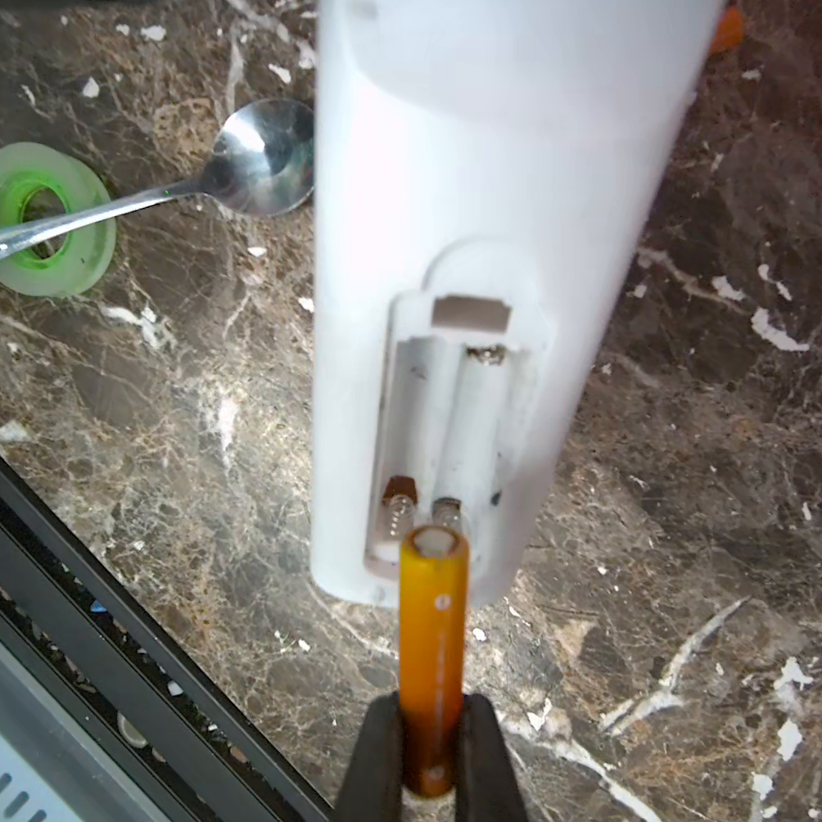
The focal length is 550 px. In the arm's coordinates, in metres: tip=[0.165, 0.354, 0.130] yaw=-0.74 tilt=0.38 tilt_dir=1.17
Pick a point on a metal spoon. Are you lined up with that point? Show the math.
Metal spoon: pixel (258, 178)
Spot straight below the gripper: (417, 727)
Error right in the image ~ -0.067 m
Error up in the image ~ 0.115 m
Image right, in the arm's axes = (cos(yaw), sin(yaw)) = (cos(-0.74), sin(-0.74)) = (0.738, -0.674)
Image up, in the arm's axes = (-sin(yaw), cos(yaw)) = (0.674, 0.738)
Move = error right * image right + error up * image up = -0.067 * (0.738, -0.674) + 0.115 * (0.674, 0.738) = (0.028, 0.130) m
Target = tip + move = (0.165, 0.354) + (0.028, 0.130) = (0.193, 0.484) m
Length of the move = sqrt(0.028**2 + 0.130**2) = 0.133 m
Lined up (within 0.02 m)? 0.133 >= 0.02, so no
